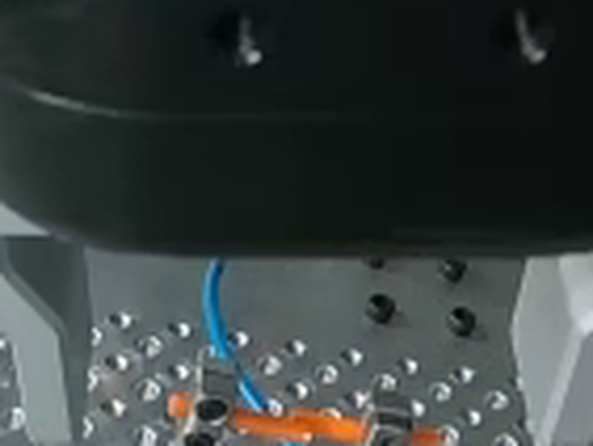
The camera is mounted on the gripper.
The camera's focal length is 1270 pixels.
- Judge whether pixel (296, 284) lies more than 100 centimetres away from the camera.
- no
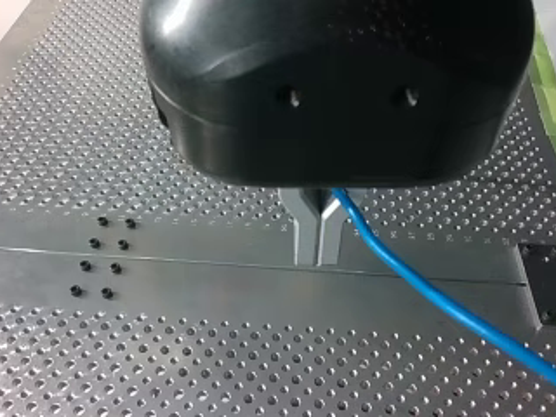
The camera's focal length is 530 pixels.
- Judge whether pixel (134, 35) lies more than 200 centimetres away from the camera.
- no
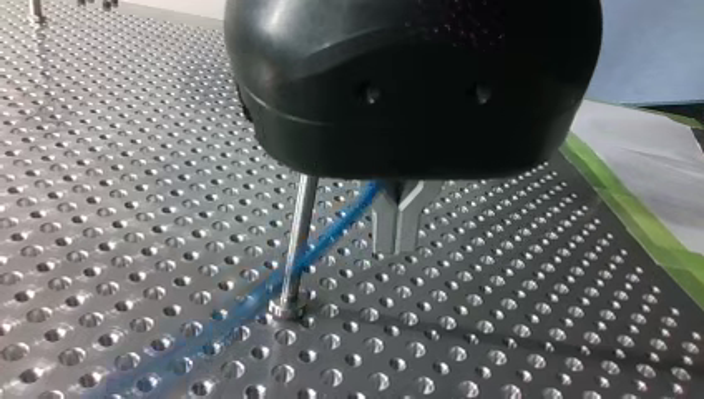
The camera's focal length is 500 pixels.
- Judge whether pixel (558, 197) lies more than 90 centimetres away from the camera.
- no
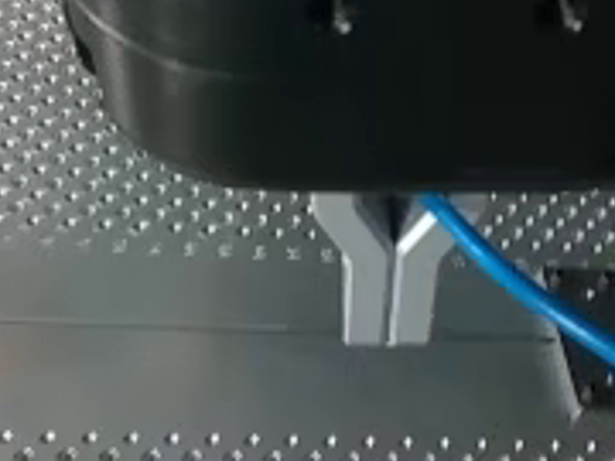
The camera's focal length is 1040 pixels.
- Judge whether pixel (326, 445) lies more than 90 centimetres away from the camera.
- no
